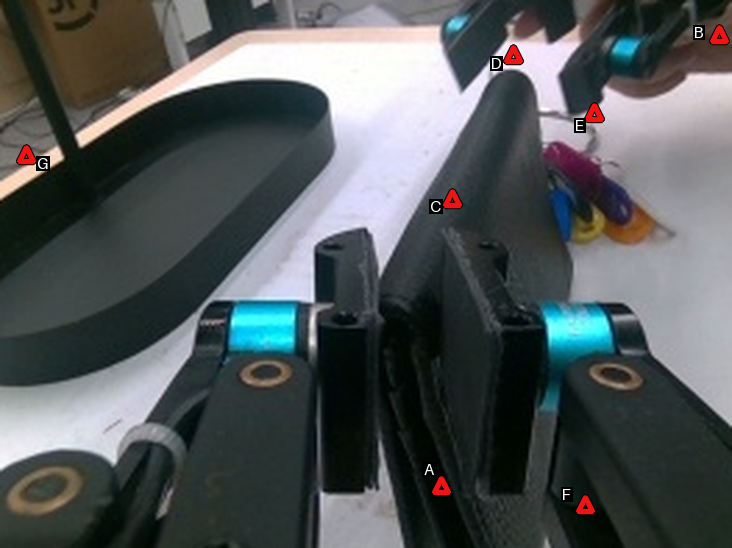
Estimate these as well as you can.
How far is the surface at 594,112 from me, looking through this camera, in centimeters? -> About 42.0 centimeters.
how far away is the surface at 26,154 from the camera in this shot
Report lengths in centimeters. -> About 208.1 centimeters.
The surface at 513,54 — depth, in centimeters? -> About 53.3 centimeters.
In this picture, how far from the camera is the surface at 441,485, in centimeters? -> About 9.3 centimeters.
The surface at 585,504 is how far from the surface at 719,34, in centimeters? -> About 30.9 centimeters.
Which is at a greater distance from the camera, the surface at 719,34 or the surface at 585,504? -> The surface at 719,34.
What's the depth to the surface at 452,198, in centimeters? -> About 15.7 centimeters.
